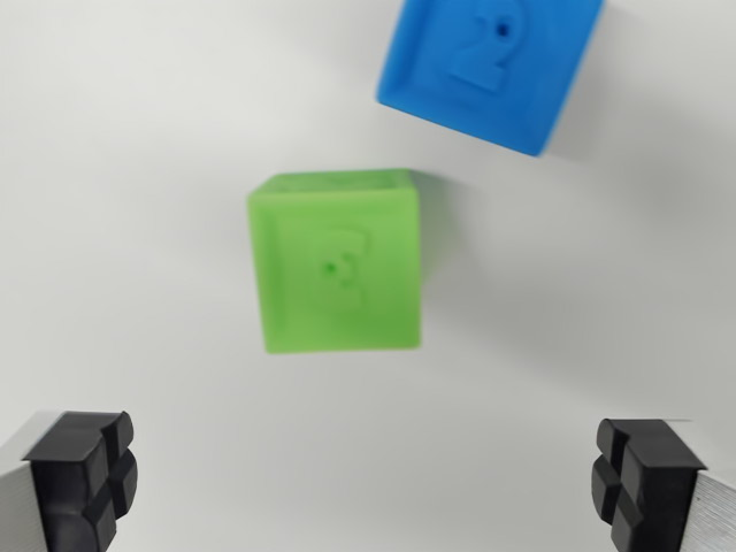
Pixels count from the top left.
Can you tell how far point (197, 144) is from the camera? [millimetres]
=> about 228 mm
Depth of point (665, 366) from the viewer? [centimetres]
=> about 25.2 cm
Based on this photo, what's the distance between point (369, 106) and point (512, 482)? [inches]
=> about 7.0 in
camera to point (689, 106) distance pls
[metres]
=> about 0.222 m
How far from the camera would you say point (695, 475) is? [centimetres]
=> about 8.9 cm
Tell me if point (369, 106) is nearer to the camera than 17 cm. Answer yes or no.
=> no
